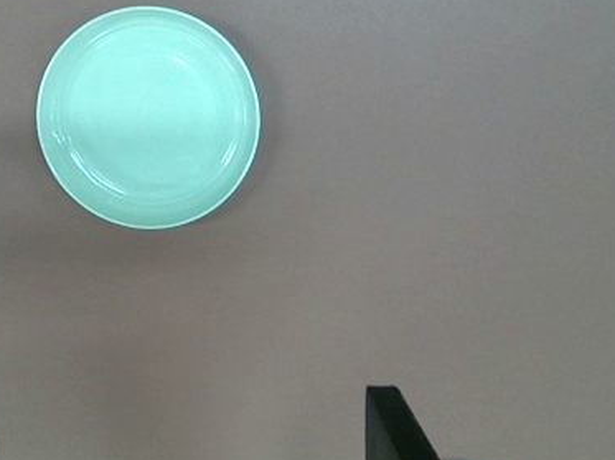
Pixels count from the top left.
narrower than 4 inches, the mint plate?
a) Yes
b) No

b) No

